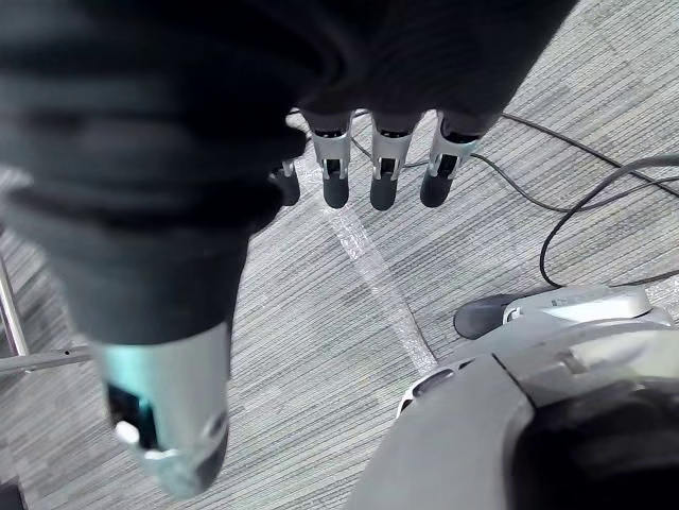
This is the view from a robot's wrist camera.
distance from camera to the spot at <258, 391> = 28 inches
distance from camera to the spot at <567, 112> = 20 inches
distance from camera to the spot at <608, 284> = 19 inches
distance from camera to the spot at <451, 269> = 23 inches
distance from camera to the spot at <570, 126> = 20 inches
